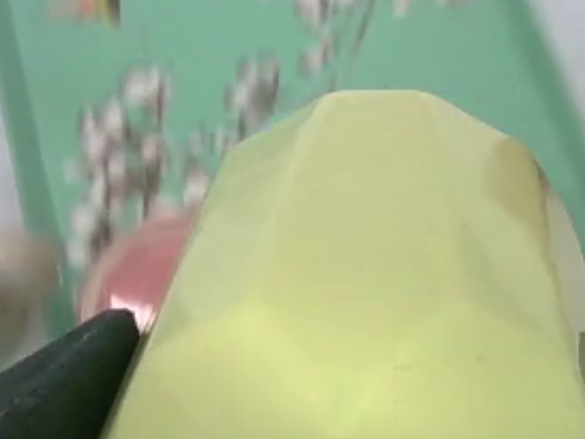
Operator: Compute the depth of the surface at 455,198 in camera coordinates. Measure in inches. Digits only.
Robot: 5.3
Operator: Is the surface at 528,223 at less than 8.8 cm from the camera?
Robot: No.
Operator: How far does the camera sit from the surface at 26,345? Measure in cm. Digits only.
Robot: 46.5
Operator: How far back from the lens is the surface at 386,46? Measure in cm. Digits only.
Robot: 49.7
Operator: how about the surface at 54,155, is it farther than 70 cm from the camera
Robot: No.
